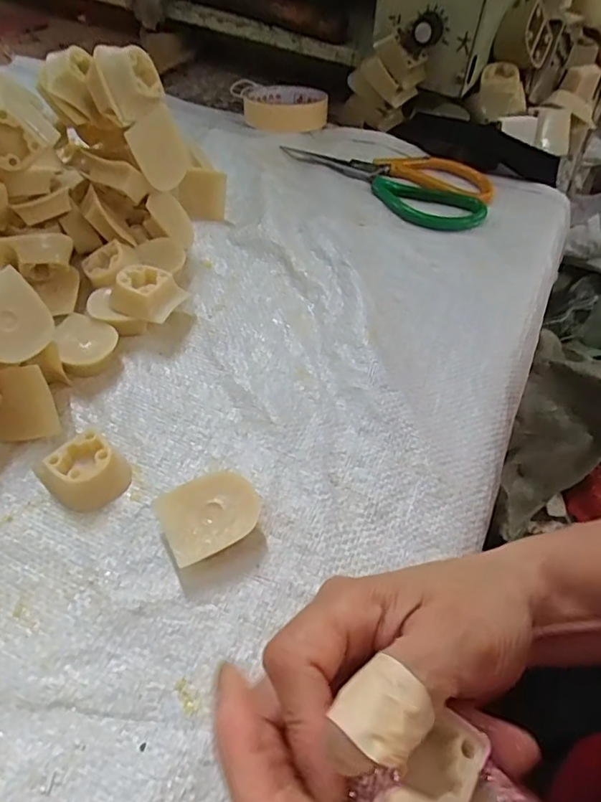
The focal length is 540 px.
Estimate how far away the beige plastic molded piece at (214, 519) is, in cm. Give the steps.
Edge pixels: (164, 536), (256, 493)
Real size ≈ 5.1 cm
Apparent size = sqrt((256 - 164)^2 + (536 - 493)^2) = 102 px
Distance from the camera = focal length * real size / apparent size = 540 * 5.1 / 102 = 27.0 cm
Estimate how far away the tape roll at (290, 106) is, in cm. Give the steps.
Edge pixels: (243, 107), (328, 110)
Real size ≈ 8.7 cm
Apparent size = sqrt((328 - 243)^2 + (110 - 107)^2) = 85 px
Distance from the camera = focal length * real size / apparent size = 540 * 8.7 / 85 = 55.3 cm
